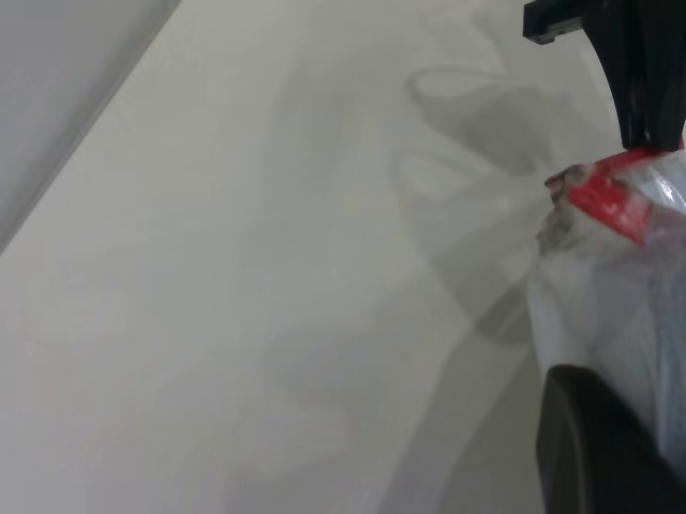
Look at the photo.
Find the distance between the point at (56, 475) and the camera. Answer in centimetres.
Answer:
Looks like 26.7 cm.
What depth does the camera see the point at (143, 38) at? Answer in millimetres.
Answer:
Close to 475 mm.
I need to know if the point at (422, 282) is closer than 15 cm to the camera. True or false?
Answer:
false
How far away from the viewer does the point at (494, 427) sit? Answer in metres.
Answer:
Approximately 0.292 m.
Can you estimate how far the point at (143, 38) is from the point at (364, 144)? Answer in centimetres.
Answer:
They're about 18.8 cm apart.
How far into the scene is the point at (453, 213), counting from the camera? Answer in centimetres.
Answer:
Its depth is about 38.3 cm.
